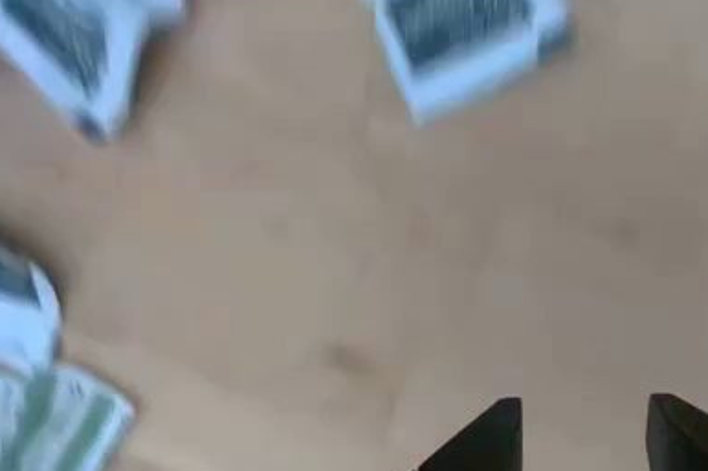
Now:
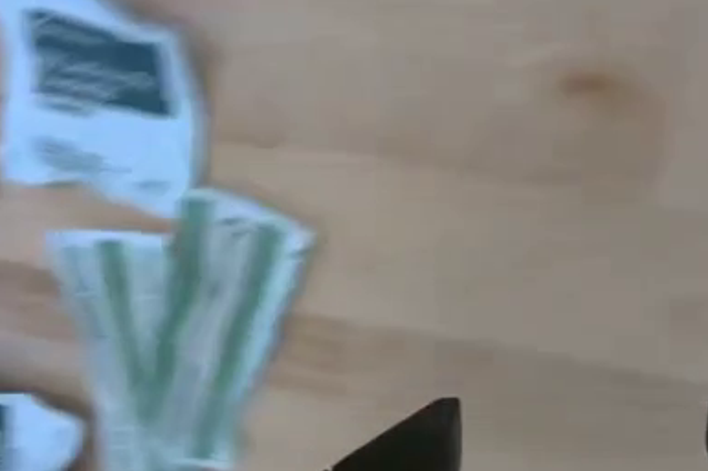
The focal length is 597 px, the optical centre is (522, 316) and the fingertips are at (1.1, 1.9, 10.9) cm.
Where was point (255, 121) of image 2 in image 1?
[98, 327]
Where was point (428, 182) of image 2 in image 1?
[224, 393]
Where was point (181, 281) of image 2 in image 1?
[32, 416]
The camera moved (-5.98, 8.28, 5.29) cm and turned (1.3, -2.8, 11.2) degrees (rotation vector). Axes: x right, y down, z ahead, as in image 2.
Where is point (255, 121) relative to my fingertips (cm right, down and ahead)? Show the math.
In image 1: (98, 327)
Lens distortion: small
Corrected for the turn = (98, 327) rotated by (-1.3, 2.8, -11.2) degrees = (151, 417)
Disparity in y = 417 - 121 = 296 px
Pixels from centre = 417 - 316 = 101 px
Depth = (focal length × move down - pixels from centre × move ahead) / disparity = (597 × 8.28 - 101 × 5.29) / 296 = (4943.16 - 534.29) / 296 = 4408.87 / 296 = 14.9 cm
Right of the camera = (x - centre x) × depth / focal length = (255 - 522) × 14.9 / 597 = -6.7 cm
Down from the camera = (y - centre y) × depth / focal length = (121 - 316) × 14.9 / 597 = -4.9 cm
Offset = (right, down, depth) - fingertips = (-6.7, -4.9, 14.9) - (1.1, 1.9, 10.9) = (-7.8, -6.8, 4.0) cm
Would closing now pinch that exact spot? no
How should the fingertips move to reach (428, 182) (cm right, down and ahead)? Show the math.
In image 1: (224, 393)
Lens distortion: small
Corrected for the turn = (224, 393) rotated by (-1.3, 2.8, -11.2) degrees = (280, 458)
Disparity in y = 458 - 182 = 276 px
Pixels from centre = 458 - 316 = 142 px
Depth = (focal length × move down - pixels from centre × move ahead) / disparity = (597 × 8.28 - 142 × 5.29) / 276 = (4943.16 - 751.18) / 276 = 4191.98 / 276 = 15.2 cm
Right of the camera = (x - centre x) × depth / focal length = (428 - 522) × 15.2 / 597 = -2.4 cm
Down from the camera = (y - centre y) × depth / focal length = (182 - 316) × 15.2 / 597 = -3.4 cm
Offset = (right, down, depth) - fingertips = (-2.4, -3.4, 15.2) - (1.1, 1.9, 10.9) = (-3.5, -5.3, 4.3) cm
Would closing now pinch that exact spot? no
